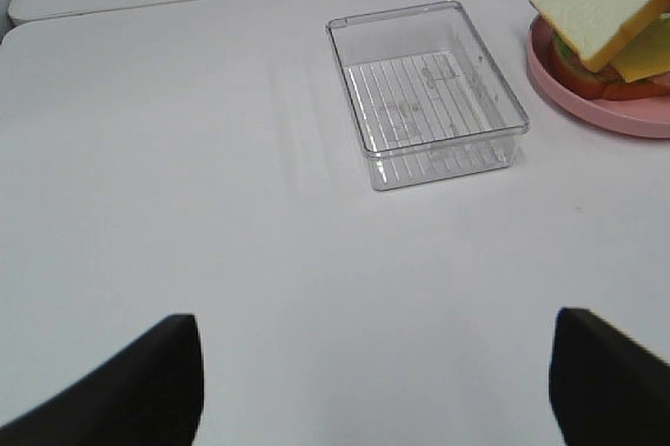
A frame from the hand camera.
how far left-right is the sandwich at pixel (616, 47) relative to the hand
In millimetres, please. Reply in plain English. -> To line the gripper up with the sandwich at pixel (616, 47), it needs to move 206 mm to the right.
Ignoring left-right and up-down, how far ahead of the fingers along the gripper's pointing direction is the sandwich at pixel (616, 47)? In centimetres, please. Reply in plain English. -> In the gripper's forward direction, the gap from the tips to the sandwich at pixel (616, 47) measures 39.4 cm.
